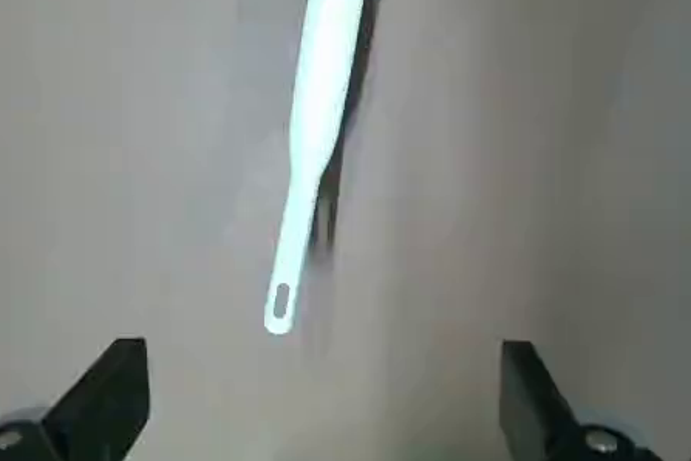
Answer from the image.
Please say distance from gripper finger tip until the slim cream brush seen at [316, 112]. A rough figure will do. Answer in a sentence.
From the end effector fingertips to the slim cream brush seen at [316, 112] it is 31 cm.
